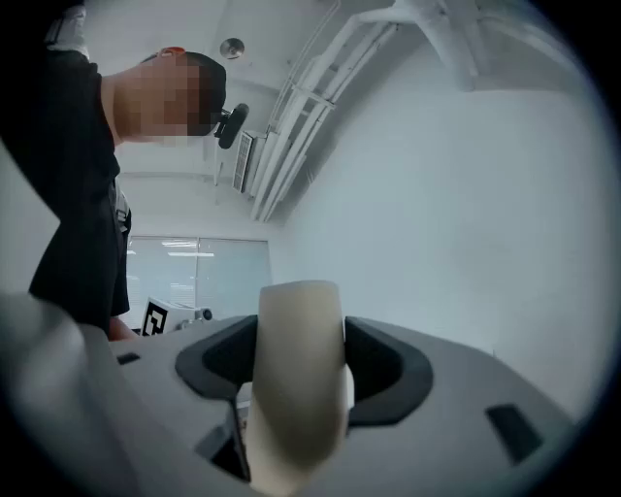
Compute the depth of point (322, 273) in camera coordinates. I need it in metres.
1.54 m
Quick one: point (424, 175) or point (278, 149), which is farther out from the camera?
point (278, 149)
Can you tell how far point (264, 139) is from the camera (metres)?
1.35 m
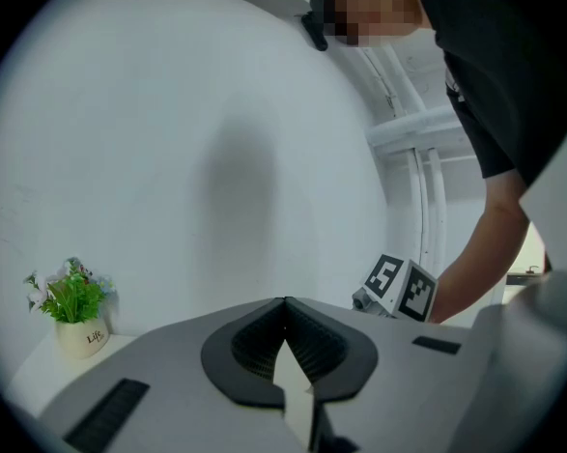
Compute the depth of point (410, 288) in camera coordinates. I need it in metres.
0.12 m
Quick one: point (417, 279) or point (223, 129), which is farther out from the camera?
point (223, 129)
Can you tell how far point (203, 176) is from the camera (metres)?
0.33 m
